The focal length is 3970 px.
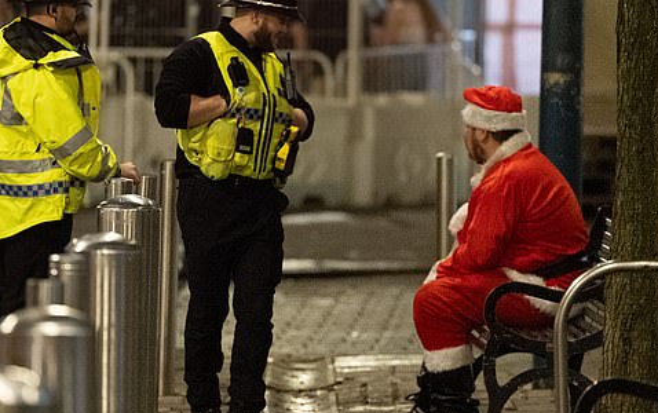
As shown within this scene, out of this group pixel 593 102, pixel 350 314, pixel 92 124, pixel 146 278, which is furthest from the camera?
pixel 593 102

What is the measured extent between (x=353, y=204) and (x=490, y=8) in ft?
7.66

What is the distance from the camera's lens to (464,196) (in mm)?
31136

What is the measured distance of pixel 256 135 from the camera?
49.3ft

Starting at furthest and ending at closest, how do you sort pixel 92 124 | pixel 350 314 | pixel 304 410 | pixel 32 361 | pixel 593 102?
pixel 593 102
pixel 350 314
pixel 304 410
pixel 92 124
pixel 32 361

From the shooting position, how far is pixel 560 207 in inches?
608

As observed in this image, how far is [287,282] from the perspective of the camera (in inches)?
1029

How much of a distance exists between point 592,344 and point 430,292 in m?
0.93

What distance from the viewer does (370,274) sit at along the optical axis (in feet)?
88.4

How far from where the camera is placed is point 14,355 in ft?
27.6

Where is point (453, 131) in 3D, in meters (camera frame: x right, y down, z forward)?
(1.07, -0.64, 33.91)

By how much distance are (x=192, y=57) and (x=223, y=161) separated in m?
0.42

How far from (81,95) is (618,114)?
195 centimetres

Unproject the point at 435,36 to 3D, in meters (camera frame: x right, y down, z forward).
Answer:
(0.95, -1.51, 35.32)

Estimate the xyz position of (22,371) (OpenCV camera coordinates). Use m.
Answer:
(-0.64, 0.34, 8.24)

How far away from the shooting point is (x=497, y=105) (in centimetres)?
1570

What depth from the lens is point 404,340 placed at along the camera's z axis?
2120 cm

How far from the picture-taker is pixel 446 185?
61.6ft

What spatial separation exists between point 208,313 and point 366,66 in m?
19.8

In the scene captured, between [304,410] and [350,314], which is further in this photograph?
[350,314]

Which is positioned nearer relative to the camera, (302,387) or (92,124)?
(92,124)

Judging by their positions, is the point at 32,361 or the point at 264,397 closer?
the point at 32,361

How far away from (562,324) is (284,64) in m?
3.87
